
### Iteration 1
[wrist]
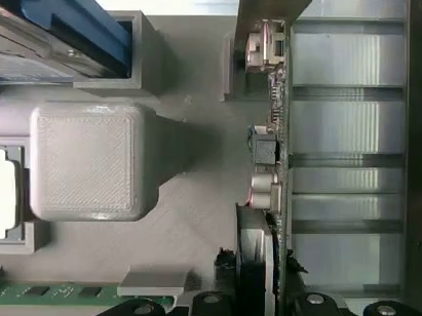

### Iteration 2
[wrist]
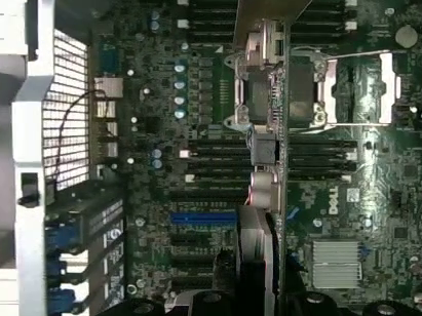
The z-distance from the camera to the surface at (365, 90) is 359 millimeters.
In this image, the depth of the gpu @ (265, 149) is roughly 139 millimeters.
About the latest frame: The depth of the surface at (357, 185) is 367 millimeters.
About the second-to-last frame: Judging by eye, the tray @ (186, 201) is 238 millimeters from the camera.
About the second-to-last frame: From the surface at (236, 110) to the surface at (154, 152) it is 135 millimeters.
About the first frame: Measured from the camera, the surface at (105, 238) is 242 millimeters away.
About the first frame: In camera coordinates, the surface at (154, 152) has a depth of 105 millimeters.
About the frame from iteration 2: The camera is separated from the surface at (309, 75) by 359 millimeters.
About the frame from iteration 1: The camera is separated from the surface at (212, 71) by 233 millimeters.
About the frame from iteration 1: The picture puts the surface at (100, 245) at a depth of 243 millimeters.
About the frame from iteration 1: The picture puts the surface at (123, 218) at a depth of 99 millimeters.
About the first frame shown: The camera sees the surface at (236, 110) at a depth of 234 millimeters.
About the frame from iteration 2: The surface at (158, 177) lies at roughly 379 millimeters from the camera.
